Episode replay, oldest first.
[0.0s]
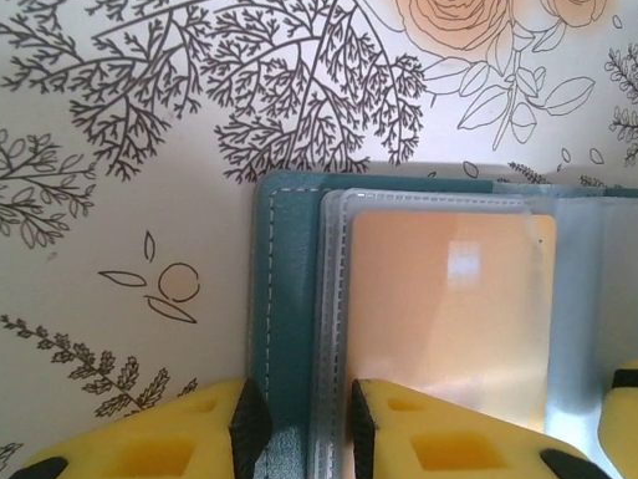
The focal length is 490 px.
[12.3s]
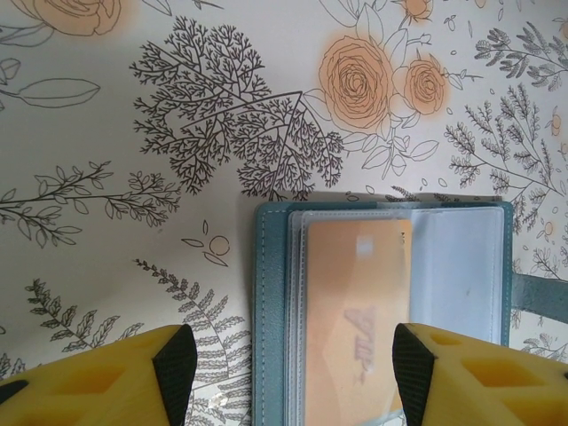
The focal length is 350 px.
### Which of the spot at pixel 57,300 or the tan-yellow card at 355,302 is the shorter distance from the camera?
the spot at pixel 57,300

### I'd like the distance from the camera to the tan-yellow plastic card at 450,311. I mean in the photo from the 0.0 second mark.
0.107 m

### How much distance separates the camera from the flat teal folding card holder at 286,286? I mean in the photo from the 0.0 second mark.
0.093 m

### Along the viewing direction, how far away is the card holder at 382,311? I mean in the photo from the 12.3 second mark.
0.146 m

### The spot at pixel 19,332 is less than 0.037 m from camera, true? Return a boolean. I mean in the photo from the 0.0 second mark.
false

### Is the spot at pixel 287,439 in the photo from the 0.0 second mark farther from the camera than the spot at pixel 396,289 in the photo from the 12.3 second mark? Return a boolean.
false

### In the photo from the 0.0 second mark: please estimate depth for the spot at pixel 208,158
0.085 m

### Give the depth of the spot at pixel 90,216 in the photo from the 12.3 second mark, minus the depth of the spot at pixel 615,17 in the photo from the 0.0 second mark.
-0.028 m

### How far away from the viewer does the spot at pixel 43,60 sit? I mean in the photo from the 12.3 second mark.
0.099 m

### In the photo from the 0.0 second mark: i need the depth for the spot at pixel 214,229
0.088 m

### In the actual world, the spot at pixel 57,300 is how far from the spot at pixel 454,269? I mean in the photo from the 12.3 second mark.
0.166 m

